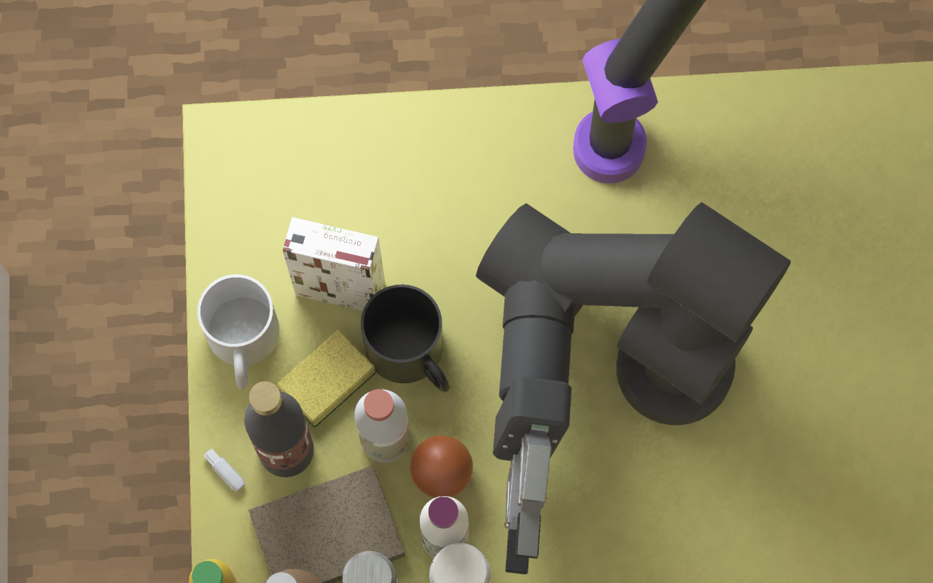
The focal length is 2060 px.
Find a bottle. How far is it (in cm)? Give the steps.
Pixel: (278, 431)
Opposite edges: (250, 439), (304, 418)
Span in pixels = sqrt((304 - 250)**2 + (439 - 418)**2) = 58 px
True span ~ 5.8 cm
Depth = focal length * true span / span in pixels = 2060 * 5.8 / 58 = 206.0 cm
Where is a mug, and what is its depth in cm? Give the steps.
Pixel: (404, 335)
Opposite edges: (396, 285), (408, 383)
Span in pixels = sqrt((408 - 396)**2 + (383 - 285)**2) = 99 px
True span ~ 10.7 cm
Depth = focal length * true span / span in pixels = 2060 * 10.7 / 99 = 222.6 cm
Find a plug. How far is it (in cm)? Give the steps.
Pixel: (225, 471)
Opposite edges: (207, 452), (241, 488)
Span in pixels = sqrt((241 - 207)**2 + (488 - 452)**2) = 50 px
True span ~ 5.4 cm
Depth = focal length * true span / span in pixels = 2060 * 5.4 / 50 = 222.5 cm
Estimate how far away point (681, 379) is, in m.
2.090
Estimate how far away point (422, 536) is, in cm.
212.9
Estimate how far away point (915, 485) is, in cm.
220.2
